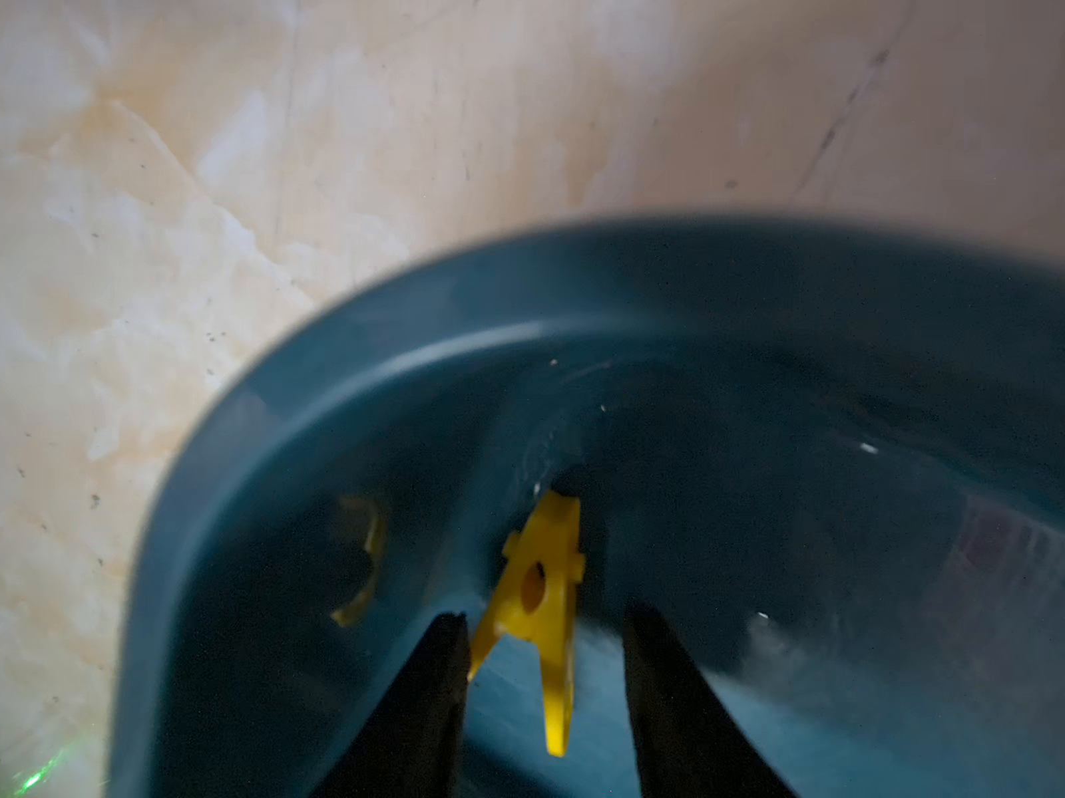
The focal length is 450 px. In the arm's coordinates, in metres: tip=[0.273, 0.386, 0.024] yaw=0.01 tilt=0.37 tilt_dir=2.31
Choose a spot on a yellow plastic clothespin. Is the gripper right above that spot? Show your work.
Yellow plastic clothespin: pixel (531, 605)
Where the gripper would land: (542, 648)
Error right in the picture ≈ -0.002 m
Error up in the picture ≈ 0.011 m
Picture right, in the arm's axes = (cos(yaw), sin(yaw)) = (cos(0.01), sin(0.01)) = (1.000, 0.010)
Picture up, in the arm's axes = (-sin(yaw), cos(yaw)) = (-0.010, 1.000)
Move = error right × picture right + error up × picture up = -0.002 × (1.000, 0.010) + 0.011 × (-0.010, 1.000) = (-0.002, 0.011) m
Target = tip + move = (0.273, 0.386) + (-0.002, 0.011) = (0.271, 0.397) m
Length of the move = √((-0.002)² + 0.011²) = 0.011 m
Lined up (within 0.02 m)? 0.011 < 0.02, so yes
